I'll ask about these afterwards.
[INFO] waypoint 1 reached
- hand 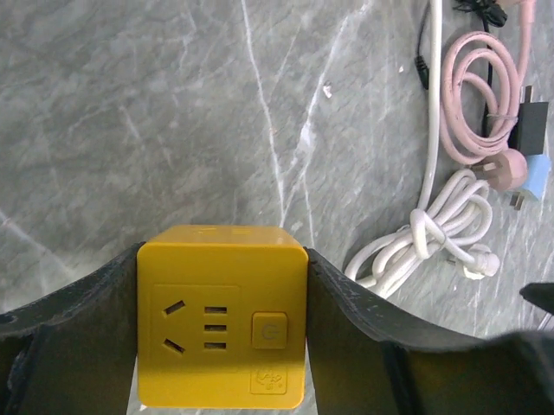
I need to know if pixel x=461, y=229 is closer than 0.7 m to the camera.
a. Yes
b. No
a

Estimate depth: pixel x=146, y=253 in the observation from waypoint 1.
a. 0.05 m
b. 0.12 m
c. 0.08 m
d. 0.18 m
b

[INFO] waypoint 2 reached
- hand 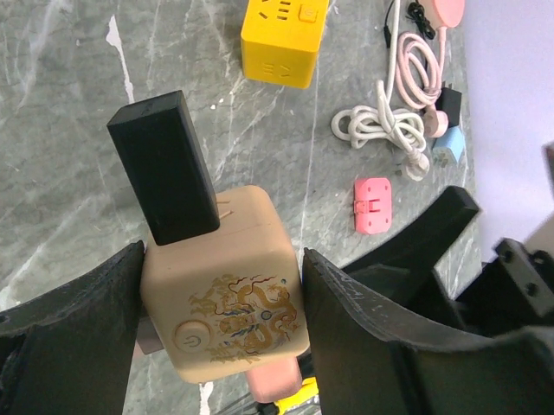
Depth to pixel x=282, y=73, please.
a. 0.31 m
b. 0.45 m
a

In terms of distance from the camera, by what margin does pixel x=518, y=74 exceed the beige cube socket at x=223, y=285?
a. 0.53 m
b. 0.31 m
a

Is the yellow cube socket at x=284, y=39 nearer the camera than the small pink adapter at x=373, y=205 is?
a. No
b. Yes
b

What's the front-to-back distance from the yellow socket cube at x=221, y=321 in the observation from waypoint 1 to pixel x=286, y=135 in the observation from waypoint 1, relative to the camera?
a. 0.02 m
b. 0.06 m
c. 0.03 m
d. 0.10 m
d

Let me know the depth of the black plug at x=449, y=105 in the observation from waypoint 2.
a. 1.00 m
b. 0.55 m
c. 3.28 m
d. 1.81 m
b

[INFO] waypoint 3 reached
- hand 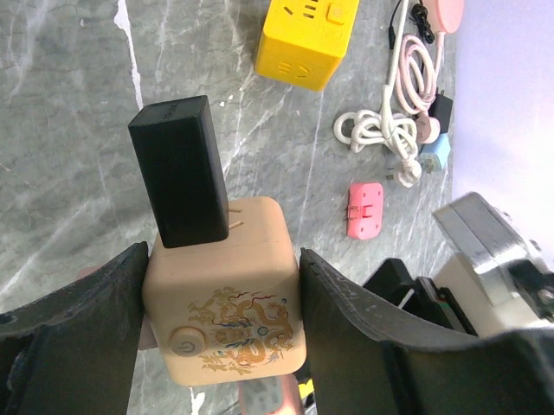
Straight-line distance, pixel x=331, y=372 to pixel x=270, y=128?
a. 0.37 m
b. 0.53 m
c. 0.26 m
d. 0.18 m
c

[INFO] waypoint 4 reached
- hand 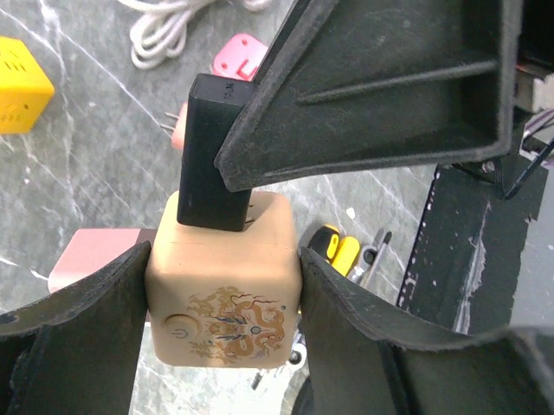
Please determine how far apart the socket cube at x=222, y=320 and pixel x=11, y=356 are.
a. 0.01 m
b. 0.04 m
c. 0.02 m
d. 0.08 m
d

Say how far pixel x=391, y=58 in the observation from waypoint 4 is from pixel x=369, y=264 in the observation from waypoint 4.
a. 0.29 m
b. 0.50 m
a

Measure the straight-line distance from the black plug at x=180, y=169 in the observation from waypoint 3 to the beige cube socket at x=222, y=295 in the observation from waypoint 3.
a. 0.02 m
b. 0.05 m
b

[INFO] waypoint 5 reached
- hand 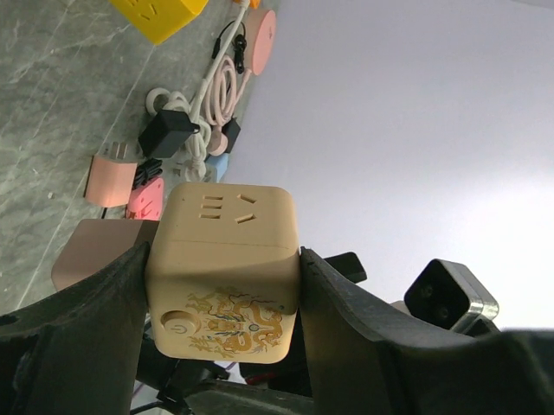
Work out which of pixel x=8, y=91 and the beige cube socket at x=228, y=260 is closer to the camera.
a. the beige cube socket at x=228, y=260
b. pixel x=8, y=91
a

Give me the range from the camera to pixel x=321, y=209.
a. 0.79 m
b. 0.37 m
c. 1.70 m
a

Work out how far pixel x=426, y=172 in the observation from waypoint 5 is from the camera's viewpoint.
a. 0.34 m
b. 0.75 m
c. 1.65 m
b

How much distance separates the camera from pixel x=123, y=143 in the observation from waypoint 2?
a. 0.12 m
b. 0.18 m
a

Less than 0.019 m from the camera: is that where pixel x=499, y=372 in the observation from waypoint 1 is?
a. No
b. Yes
a

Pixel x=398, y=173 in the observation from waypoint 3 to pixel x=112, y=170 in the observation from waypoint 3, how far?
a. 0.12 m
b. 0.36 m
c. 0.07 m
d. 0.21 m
b

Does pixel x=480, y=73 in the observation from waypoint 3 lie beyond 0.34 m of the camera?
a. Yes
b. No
a

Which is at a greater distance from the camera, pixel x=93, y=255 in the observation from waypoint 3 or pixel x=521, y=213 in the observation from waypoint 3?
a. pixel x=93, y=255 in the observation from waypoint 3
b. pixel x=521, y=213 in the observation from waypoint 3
b

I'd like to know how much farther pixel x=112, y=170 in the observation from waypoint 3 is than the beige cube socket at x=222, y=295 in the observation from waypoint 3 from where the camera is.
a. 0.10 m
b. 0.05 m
a

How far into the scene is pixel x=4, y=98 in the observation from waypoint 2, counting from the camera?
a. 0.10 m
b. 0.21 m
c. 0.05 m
b

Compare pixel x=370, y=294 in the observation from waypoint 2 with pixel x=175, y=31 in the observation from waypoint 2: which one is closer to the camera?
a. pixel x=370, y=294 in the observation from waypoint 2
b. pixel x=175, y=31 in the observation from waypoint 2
a

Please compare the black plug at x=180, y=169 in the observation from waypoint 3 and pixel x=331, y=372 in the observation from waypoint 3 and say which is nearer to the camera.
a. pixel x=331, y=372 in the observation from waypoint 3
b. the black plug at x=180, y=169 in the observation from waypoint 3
a

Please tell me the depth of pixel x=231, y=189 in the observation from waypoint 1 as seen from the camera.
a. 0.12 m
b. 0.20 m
b

